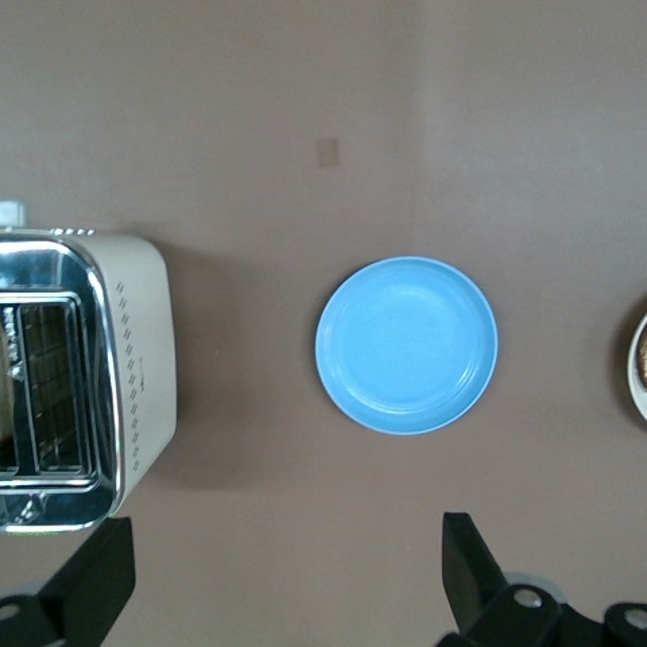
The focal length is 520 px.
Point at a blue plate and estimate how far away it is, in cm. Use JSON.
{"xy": [406, 343], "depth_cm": 58.5}
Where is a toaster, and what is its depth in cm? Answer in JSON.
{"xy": [80, 297], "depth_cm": 40.0}
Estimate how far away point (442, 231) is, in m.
0.571
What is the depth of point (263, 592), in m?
0.646
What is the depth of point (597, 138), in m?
0.555
